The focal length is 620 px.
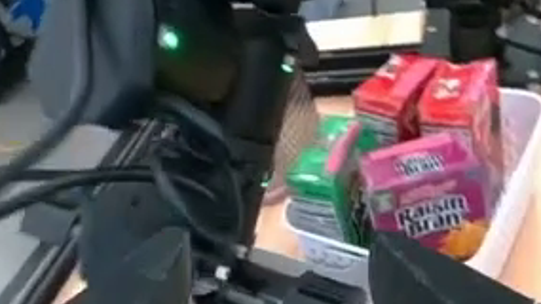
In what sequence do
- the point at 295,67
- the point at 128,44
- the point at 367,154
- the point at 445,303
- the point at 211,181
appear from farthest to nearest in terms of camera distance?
the point at 367,154
the point at 295,67
the point at 211,181
the point at 128,44
the point at 445,303

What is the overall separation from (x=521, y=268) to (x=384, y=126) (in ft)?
0.498

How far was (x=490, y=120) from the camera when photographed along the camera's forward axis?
0.490 metres

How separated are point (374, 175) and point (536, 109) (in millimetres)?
168

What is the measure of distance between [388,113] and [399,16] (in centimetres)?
40.5

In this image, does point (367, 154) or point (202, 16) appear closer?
point (202, 16)

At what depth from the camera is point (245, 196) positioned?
0.301 m

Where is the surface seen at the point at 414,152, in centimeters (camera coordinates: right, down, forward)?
(9.5, 0.1, 41.6)

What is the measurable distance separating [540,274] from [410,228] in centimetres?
12.4

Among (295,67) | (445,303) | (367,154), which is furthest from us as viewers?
(367,154)

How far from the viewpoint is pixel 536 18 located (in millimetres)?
670

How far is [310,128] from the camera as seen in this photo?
2.142 ft

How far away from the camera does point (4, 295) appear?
190.9 cm

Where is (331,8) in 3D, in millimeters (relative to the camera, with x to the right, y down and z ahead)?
(274, -663, 2867)

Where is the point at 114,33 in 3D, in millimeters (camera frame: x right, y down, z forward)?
(-60, -46, 234)

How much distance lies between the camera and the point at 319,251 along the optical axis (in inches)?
17.63

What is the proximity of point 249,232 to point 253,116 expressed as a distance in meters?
0.059

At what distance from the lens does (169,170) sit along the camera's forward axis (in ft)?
0.928

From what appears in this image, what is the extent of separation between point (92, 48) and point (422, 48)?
21.30 inches

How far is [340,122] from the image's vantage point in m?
0.462

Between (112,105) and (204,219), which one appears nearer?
(112,105)

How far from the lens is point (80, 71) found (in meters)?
0.233
